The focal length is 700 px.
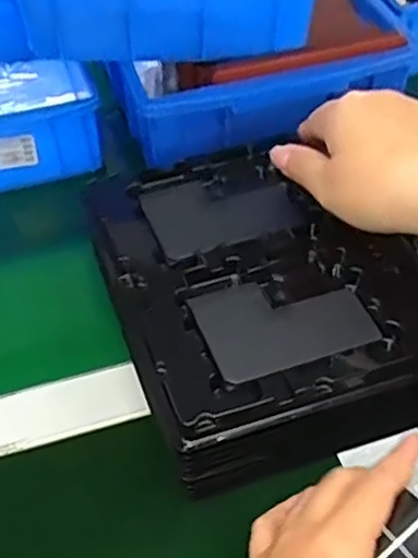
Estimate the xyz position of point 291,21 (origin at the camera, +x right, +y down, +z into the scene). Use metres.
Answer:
(0.055, -0.163, 0.498)

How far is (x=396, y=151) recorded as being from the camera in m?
0.35

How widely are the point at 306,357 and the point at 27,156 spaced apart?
294 millimetres

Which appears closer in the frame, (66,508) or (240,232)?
(240,232)

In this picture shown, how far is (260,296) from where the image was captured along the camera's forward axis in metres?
0.40

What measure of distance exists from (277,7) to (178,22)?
0.07 metres

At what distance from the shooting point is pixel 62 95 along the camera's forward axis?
0.64 m

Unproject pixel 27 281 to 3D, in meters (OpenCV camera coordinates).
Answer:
(-0.196, 0.006, 0.773)

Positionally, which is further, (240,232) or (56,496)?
(56,496)

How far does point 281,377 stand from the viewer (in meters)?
0.35

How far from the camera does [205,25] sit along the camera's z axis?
19.67 inches

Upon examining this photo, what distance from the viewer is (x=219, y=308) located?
394 millimetres

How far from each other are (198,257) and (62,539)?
0.953 ft

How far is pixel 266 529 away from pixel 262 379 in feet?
0.25

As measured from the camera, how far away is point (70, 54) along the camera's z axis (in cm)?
51.2

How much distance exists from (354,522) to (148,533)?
343 millimetres

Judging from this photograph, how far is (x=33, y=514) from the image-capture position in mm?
554

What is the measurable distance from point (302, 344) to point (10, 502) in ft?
1.04

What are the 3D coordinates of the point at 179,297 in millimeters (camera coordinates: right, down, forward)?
(-16, 12, 398)

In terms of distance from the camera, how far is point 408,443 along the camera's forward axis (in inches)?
12.44
